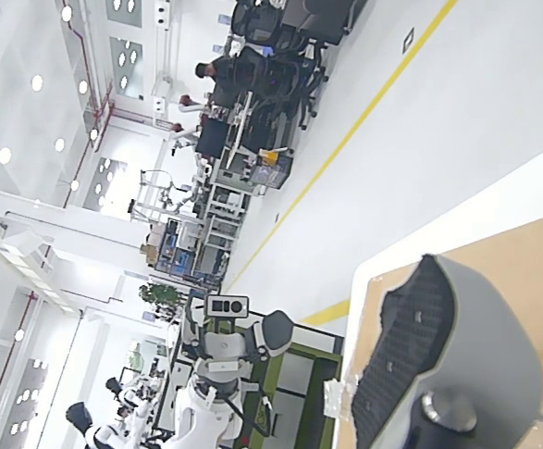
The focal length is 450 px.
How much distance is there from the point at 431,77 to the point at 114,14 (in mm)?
5675

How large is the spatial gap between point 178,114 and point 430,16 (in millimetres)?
4594

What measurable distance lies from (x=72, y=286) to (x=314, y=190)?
4.749 meters

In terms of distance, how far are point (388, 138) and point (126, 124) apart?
538.2 centimetres

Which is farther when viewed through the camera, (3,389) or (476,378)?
(3,389)

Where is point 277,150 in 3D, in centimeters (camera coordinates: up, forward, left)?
(84.2, 525.8, -1.9)

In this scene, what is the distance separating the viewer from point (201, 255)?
6634 mm

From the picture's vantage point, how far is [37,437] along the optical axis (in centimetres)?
578.6

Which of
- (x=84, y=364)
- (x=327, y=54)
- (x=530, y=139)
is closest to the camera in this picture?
(x=530, y=139)

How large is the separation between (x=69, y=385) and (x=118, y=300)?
4.967 feet

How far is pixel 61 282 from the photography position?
22.270 ft

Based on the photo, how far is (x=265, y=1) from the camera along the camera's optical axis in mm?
4701

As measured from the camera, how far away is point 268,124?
5.261 meters

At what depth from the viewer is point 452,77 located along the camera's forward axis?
7.998ft

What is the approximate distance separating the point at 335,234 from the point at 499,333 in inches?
125.85

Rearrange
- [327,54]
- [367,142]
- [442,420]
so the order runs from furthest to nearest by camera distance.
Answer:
[327,54], [367,142], [442,420]

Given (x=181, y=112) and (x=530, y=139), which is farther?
(x=181, y=112)

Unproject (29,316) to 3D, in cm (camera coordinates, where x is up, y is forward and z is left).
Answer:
(-149.6, 657.9, 400.1)

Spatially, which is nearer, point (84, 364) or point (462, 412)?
point (462, 412)

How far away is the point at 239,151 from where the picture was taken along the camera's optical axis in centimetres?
539.7

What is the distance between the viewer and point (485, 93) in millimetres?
2119

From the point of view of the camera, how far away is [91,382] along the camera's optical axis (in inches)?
244.80

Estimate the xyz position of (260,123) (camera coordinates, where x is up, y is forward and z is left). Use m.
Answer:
(1.161, 5.281, 0.172)
